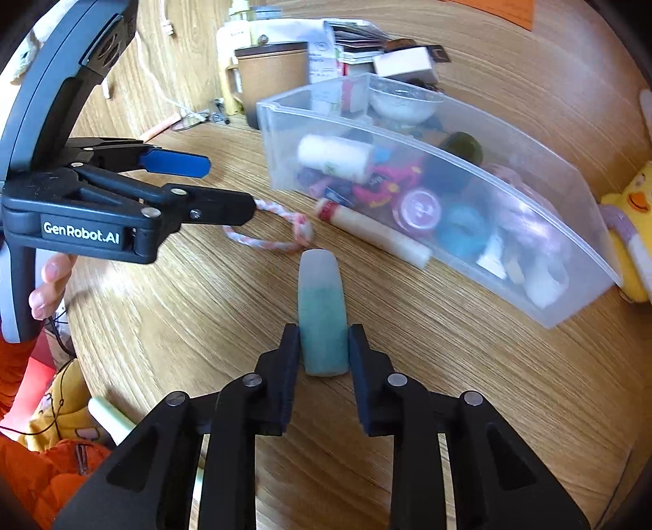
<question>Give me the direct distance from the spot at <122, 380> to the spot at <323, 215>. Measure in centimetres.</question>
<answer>From the spot at <122, 380> to the spot at <323, 215> it is 17.1 cm.</answer>
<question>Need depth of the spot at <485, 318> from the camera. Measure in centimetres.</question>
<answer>The spot at <485, 318> is at a depth of 13.2 cm.</answer>
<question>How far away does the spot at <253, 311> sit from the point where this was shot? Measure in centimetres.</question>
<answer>The spot at <253, 311> appears at a camera distance of 13.7 cm.</answer>
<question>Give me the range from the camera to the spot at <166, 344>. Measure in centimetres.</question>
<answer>The camera is separated from the spot at <166, 344> by 12.3 cm.</answer>
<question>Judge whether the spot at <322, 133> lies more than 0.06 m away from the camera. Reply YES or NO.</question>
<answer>YES</answer>
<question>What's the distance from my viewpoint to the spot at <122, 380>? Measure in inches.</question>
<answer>The spot at <122, 380> is at a depth of 4.2 in.</answer>
